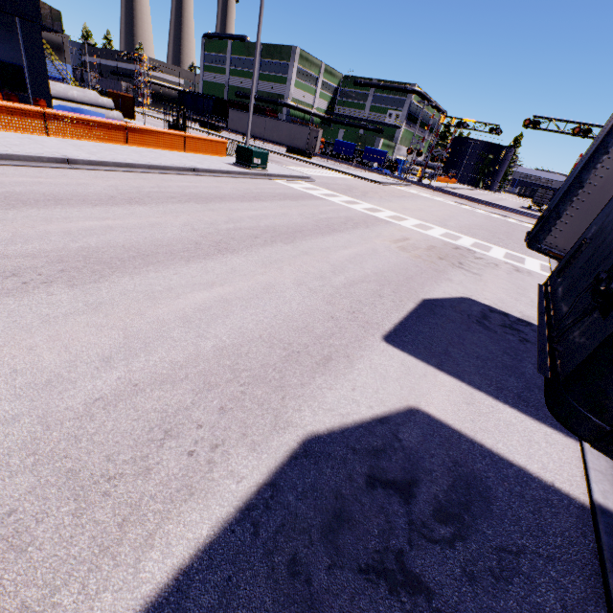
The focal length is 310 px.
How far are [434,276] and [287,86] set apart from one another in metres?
59.9

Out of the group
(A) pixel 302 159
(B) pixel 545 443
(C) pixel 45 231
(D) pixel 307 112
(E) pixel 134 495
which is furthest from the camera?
(D) pixel 307 112

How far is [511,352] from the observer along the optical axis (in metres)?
5.69

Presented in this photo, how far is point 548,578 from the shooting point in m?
2.47

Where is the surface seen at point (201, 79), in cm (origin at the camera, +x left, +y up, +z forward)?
(2233, 4822, 6525)

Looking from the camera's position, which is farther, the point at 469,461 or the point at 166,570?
the point at 469,461

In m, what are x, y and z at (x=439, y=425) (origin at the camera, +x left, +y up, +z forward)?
(-1.59, -1.43, 3.67)

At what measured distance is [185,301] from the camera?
4828mm

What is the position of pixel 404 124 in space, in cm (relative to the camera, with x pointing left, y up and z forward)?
(-1932, 3590, 6031)

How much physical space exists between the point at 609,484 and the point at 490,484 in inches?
58.1

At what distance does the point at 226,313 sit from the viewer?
15.7 feet

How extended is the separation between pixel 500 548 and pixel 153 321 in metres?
4.48

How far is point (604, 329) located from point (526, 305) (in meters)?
8.28

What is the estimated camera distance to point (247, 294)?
5.45m

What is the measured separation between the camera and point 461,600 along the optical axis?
87.1 inches

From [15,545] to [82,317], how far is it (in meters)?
2.66

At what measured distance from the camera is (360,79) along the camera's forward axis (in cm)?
6216

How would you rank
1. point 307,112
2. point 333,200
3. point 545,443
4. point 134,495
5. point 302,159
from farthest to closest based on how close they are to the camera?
point 307,112, point 302,159, point 333,200, point 545,443, point 134,495

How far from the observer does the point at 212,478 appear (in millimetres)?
2576

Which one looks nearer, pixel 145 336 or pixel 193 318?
pixel 145 336

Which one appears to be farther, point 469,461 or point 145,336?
point 145,336

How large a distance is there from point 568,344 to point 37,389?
4.23 meters

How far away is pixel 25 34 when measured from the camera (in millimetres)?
16516
